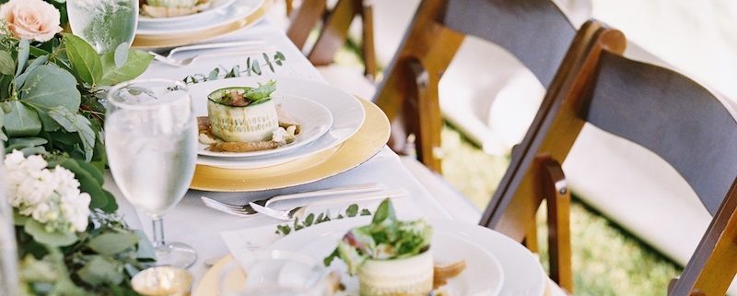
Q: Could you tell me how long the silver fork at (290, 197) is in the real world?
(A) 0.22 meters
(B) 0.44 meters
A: A
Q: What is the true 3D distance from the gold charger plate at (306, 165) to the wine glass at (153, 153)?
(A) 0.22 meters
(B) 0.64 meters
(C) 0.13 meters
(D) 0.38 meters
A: D
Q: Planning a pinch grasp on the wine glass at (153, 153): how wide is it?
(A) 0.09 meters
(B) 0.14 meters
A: A
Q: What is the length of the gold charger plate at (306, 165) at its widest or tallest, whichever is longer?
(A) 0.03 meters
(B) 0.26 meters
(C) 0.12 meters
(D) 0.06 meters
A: B
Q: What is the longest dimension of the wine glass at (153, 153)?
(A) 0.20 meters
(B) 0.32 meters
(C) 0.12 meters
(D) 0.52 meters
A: A
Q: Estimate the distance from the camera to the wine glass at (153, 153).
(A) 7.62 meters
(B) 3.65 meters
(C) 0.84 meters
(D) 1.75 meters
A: D
